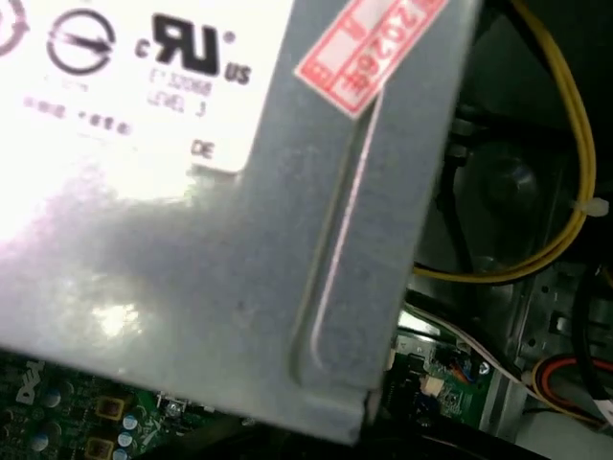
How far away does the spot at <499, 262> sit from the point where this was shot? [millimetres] 187 millimetres
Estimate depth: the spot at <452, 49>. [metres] 0.033 metres
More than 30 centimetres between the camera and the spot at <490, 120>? no
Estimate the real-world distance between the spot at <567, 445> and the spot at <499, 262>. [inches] 3.8 inches
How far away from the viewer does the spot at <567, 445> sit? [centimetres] 18.7 centimetres
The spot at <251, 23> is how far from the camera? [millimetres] 33 millimetres
